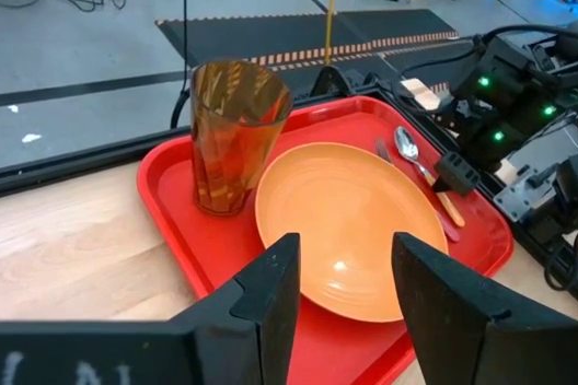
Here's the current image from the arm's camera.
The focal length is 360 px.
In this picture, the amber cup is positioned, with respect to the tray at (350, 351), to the left.
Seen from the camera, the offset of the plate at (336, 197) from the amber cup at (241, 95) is 10.1 cm right, 10.2 cm down and 12.6 cm forward.
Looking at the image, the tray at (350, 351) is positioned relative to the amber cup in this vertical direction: down.
